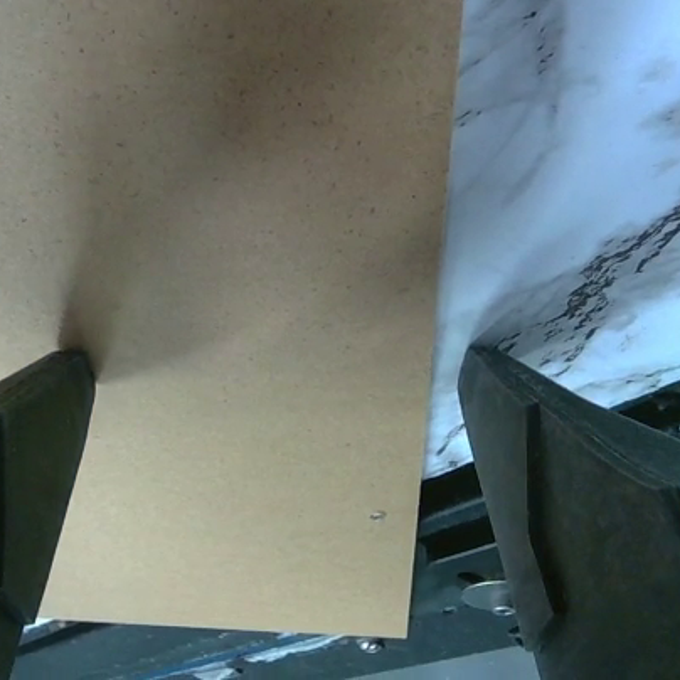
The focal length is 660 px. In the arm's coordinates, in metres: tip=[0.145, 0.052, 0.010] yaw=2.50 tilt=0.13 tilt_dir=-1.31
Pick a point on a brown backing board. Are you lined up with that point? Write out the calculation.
Brown backing board: at (138, 108)
Where the gripper would land: (275, 367)
Error right in the picture: about -0.019 m
Error up in the picture: about 0.066 m
Picture right, in the arm's axes = (cos(yaw), sin(yaw)) = (cos(2.50), sin(2.50)) = (-0.801, 0.598)
Picture up, in the arm's axes = (-sin(yaw), cos(yaw)) = (-0.598, -0.801)
Move = error right * picture right + error up * picture up = -0.019 * (-0.801, 0.598) + 0.066 * (-0.598, -0.801) = (-0.024, -0.064) m
Target = tip + move = (0.145, 0.052) + (-0.024, -0.064) = (0.121, -0.012) m
Length of the move = sqrt((-0.024)^2 + (-0.064)^2) = 0.068 m
Lined up (within 0.02 m)? 0.068 >= 0.02, so no
